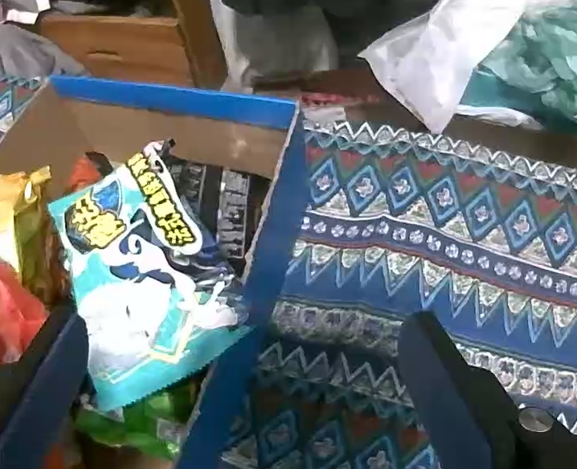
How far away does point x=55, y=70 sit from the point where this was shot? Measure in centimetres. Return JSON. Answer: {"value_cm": 87.8}
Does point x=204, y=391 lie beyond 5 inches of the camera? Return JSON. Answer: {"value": true}
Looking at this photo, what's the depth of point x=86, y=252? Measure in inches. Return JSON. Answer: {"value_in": 10.6}
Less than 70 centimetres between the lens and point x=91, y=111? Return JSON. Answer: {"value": true}
